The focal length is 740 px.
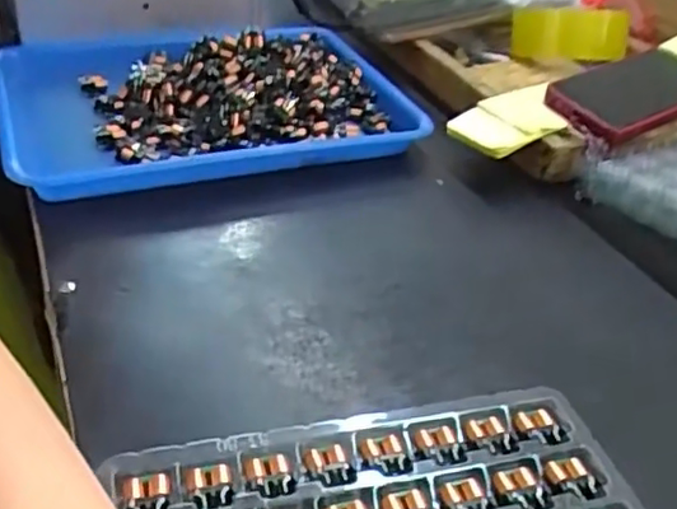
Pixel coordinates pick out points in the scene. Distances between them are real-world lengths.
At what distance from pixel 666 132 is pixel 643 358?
0.248 meters

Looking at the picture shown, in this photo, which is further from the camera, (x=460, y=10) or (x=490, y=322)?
(x=460, y=10)

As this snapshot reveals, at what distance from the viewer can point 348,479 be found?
1.117 ft

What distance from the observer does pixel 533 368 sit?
17.43 inches

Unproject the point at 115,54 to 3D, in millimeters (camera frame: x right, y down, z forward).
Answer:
(-210, -188, 692)

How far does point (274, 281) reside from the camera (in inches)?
18.78

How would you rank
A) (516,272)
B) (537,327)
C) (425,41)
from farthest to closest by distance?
(425,41) → (516,272) → (537,327)

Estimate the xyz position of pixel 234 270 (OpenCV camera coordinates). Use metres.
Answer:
(-0.068, 0.010, 0.483)

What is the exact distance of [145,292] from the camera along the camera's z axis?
0.457m

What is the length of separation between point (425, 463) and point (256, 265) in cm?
19.3

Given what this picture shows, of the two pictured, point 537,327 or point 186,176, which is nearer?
point 537,327

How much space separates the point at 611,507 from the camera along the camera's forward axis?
0.342 m

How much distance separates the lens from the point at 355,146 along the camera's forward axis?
0.596 metres

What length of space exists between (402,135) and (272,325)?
233 mm

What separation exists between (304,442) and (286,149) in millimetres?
281

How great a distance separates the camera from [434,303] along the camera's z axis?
0.473 metres

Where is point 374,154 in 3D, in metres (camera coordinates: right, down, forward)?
(0.030, -0.082, 0.612)

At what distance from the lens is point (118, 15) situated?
71.0 cm

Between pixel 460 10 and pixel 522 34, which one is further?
pixel 460 10

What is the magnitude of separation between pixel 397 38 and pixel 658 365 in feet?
1.418

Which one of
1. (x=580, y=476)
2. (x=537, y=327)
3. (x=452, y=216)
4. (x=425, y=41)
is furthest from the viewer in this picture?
(x=425, y=41)

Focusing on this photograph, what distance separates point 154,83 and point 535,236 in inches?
13.51

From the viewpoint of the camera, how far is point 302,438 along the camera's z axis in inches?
13.99
